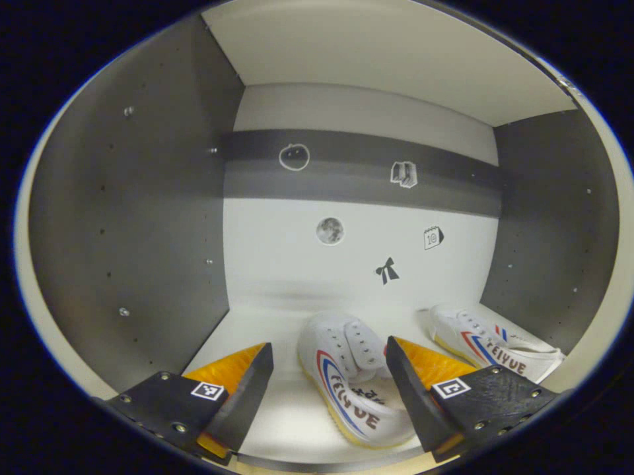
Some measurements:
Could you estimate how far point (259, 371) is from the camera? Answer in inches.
Point (259, 371) sits about 4.1 in away.
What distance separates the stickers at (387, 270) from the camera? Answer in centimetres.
The stickers at (387, 270) sits about 36.2 cm away.
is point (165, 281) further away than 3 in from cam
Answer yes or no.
Yes
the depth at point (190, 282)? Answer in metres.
About 0.238 m from the camera.
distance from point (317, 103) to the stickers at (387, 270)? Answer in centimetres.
I'd say 36.6 cm.
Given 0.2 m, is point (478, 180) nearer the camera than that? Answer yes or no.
No
